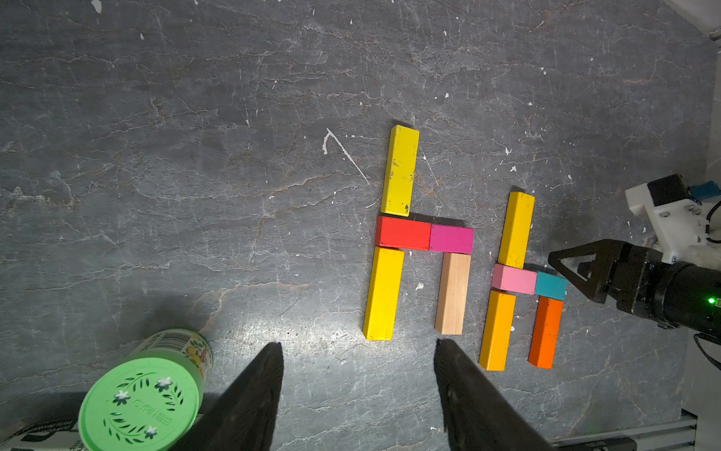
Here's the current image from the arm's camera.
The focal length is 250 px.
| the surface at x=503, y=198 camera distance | 13 inches. |
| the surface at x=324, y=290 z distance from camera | 10 inches. |
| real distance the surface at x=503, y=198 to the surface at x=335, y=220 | 9 inches. |
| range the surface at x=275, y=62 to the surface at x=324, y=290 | 8 inches. |
